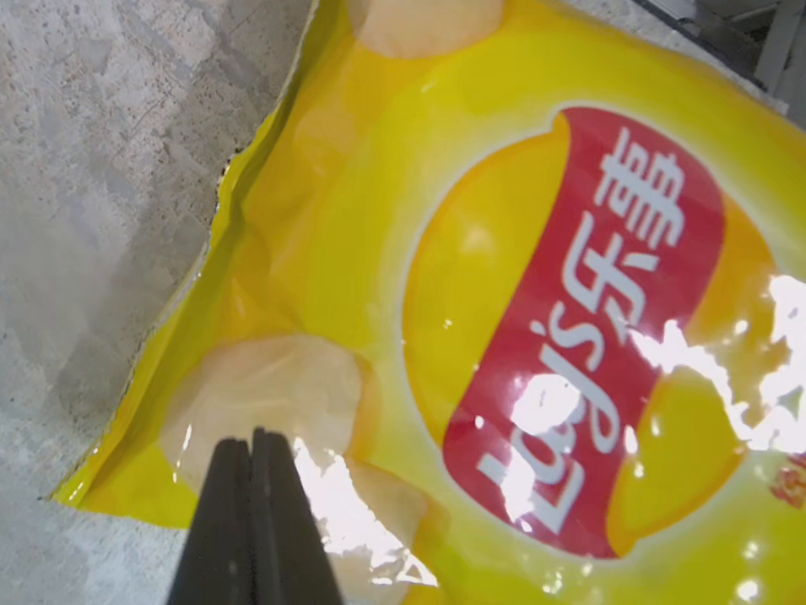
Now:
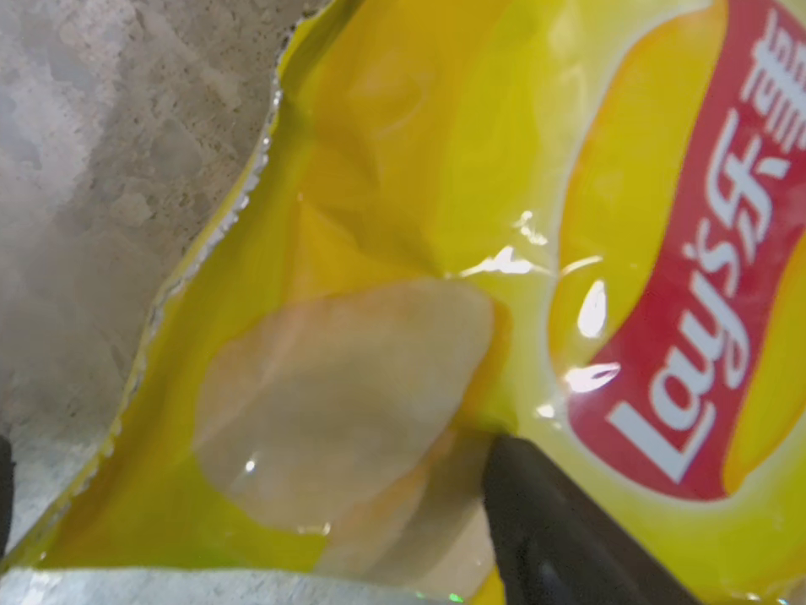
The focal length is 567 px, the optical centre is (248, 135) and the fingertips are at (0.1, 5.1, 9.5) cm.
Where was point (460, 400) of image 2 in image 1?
[350, 432]
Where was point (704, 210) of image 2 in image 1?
[559, 295]
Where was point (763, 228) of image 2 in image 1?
[637, 314]
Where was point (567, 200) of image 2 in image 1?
[409, 283]
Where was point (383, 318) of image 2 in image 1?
[270, 359]
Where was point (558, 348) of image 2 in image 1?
[422, 398]
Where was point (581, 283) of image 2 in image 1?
[432, 347]
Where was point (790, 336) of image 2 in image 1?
[681, 415]
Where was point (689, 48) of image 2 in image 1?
[532, 167]
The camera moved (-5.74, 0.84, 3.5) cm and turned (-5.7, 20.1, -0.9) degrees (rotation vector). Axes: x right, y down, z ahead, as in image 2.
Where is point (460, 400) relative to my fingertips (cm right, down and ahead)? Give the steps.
In image 1: (350, 432)
Lens distortion: small
With the camera's turn undone = (350, 432) rotated by (5.7, -20.1, 0.9) degrees = (145, 363)
Parallax in x = 145 − 460 = -315 px
Pixels from centre = 145 − 248 = -103 px
Depth = (focal length × move right − pixels from centre × move ahead) ÷ parallax = (567 × (-5.74) − (-103) × 3.5) ÷ (-315) = (-3254.58 − (-360.5)) ÷ (-315) = -2894.08 ÷ (-315) = 9.2 cm
Right of the camera ≈ 3.4 cm
Down from the camera ≈ 4.0 cm
Offset = (right, down, depth) − fingertips = (3.4, 4.0, 9.2) − (0.1, 5.1, 9.5) = (3.3, -1.1, -0.3) cm
Between the fingers? maybe
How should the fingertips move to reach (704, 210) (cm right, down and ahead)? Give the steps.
In image 1: (559, 295)
Lens distortion: small
With the camera's turn undone = (559, 295) rotated by (5.7, -20.1, 0.9) degrees = (329, 224)
Parallax in x = 329 − 704 = -375 px
Pixels from centre = 329 − 248 = 81 px
Depth = (focal length × move right − pixels from centre × move ahead) ÷ parallax = (567 × (-5.74) − 81 × 3.5) ÷ (-375) = (-3254.58 − 283.5) ÷ (-375) = -3538.08 ÷ (-375) = 9.4 cm
Right of the camera = (x − centre x) × depth ÷ focal length = (704 − 248) × 9.4 ÷ 567 = 7.6 cm
Down from the camera = (y − centre y) × depth ÷ focal length = (210 − 135) × 9.4 ÷ 567 = 1.2 cm
Offset = (right, down, depth) − fingertips = (7.6, 1.2, 9.4) − (0.1, 5.1, 9.5) = (7.5, -3.9, -0.1) cm
Between the fingers? no
